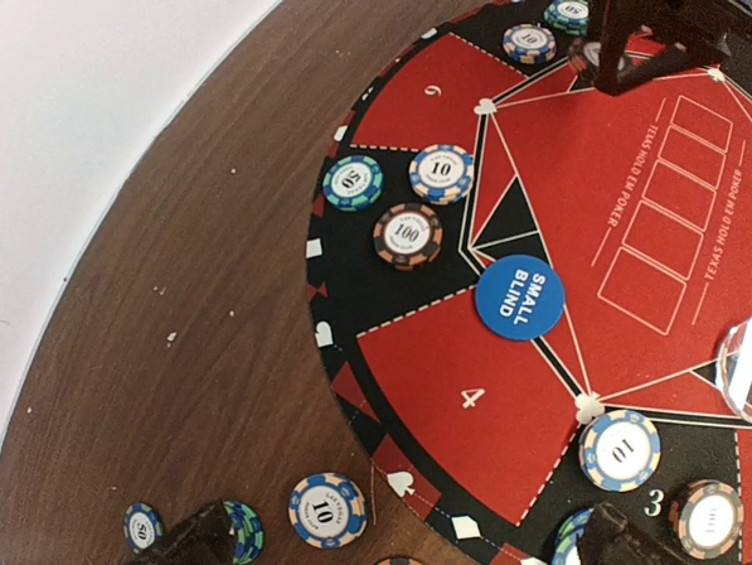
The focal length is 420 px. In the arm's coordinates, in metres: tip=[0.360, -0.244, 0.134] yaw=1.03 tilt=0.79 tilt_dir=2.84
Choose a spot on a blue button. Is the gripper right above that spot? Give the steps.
Blue button: at (520, 297)
Spot straight below the gripper: (460, 495)
Error right in the picture ≈ 0.036 m
Error up in the picture ≈ 0.103 m
Picture right, in the arm's axes = (cos(yaw), sin(yaw)) = (cos(1.03), sin(1.03)) = (0.515, 0.857)
Picture up, in the arm's axes = (-sin(yaw), cos(yaw)) = (-0.857, 0.515)
Move = error right × picture right + error up × picture up = 0.036 × (0.515, 0.857) + 0.103 × (-0.857, 0.515) = (-0.070, 0.084) m
New position = tip + move = (0.360, -0.244) + (-0.070, 0.084) = (0.290, -0.160) m
Length of the move = √((-0.070)² + 0.084²) = 0.109 m
Lined up (within 0.02 m)? 0.109 ≥ 0.02, so no
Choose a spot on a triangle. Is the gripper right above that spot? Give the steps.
Triangle: at (512, 217)
Spot straight below the gripper: (460, 495)
Error right in the picture ≈ 0.036 m
Error up in the picture ≈ 0.154 m
Picture right, in the arm's axes = (cos(yaw), sin(yaw)) = (cos(1.03), sin(1.03)) = (0.515, 0.857)
Picture up, in the arm's axes = (-sin(yaw), cos(yaw)) = (-0.857, 0.515)
Move = error right × picture right + error up × picture up = 0.036 × (0.515, 0.857) + 0.154 × (-0.857, 0.515) = (-0.113, 0.110) m
New position = tip + move = (0.360, -0.244) + (-0.113, 0.110) = (0.247, -0.134) m
Length of the move = √((-0.113)² + 0.110²) = 0.158 m
Lined up (within 0.02 m)? 0.158 ≥ 0.02, so no
